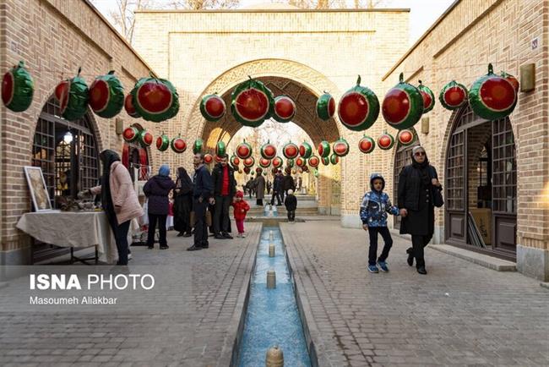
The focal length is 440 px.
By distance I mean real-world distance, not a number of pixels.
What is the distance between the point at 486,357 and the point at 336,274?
3246 millimetres

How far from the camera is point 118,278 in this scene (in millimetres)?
5949

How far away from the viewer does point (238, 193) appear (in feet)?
39.8

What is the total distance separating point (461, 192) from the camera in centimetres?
906

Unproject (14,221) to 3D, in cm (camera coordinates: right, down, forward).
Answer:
(-363, 54, 620)

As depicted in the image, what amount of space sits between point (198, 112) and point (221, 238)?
5.81 m

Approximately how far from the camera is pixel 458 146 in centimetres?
920

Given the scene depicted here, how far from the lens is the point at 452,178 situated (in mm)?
9531

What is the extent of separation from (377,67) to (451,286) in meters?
9.93

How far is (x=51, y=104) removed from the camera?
7.68m

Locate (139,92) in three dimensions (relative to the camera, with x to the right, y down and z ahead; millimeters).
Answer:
(-1981, -1335, 6520)

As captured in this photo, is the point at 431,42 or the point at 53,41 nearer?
the point at 53,41

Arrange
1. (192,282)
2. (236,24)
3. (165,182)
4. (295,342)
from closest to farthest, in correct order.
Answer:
(295,342) → (192,282) → (165,182) → (236,24)

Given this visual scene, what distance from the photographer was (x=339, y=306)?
15.3 ft

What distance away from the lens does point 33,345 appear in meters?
3.53

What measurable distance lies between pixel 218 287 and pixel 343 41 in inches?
437

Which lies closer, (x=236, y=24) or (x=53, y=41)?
(x=53, y=41)

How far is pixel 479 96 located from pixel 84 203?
19.1 ft

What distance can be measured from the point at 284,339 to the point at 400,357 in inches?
52.8

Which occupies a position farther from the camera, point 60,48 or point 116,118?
point 116,118

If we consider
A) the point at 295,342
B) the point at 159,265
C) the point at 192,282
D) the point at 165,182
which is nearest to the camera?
the point at 295,342

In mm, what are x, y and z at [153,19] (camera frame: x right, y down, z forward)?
(-3991, -5382, 14602)

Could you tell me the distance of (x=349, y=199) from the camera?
14719mm
